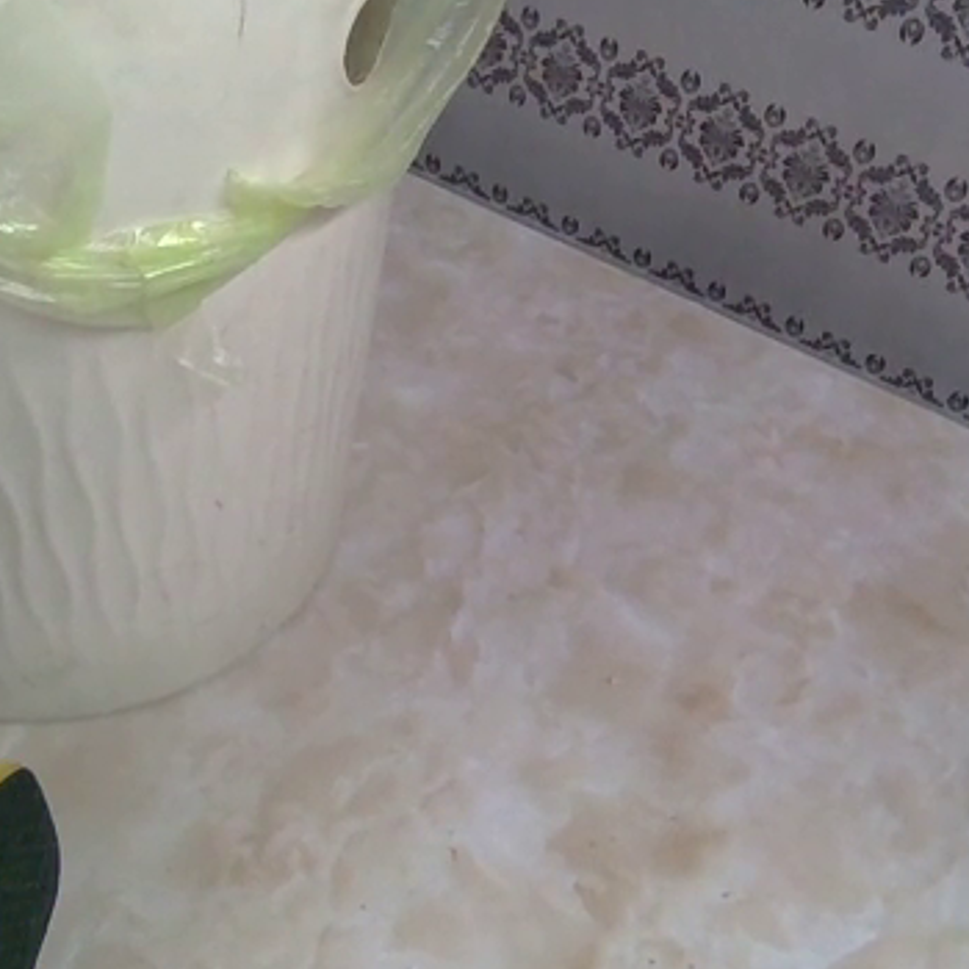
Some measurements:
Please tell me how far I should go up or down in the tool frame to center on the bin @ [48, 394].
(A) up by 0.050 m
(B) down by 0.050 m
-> B
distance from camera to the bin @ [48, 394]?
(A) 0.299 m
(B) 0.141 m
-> A
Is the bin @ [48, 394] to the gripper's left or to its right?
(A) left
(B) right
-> A
